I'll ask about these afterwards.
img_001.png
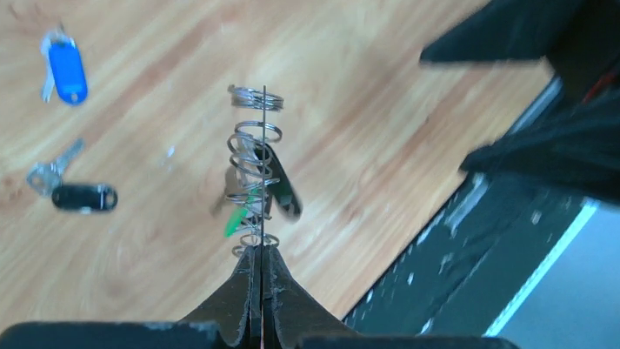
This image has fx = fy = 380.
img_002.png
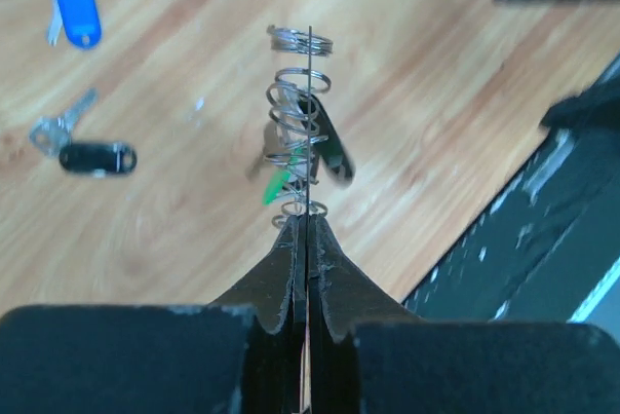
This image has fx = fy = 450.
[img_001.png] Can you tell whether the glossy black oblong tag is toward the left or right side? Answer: left
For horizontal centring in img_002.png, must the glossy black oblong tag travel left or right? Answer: right
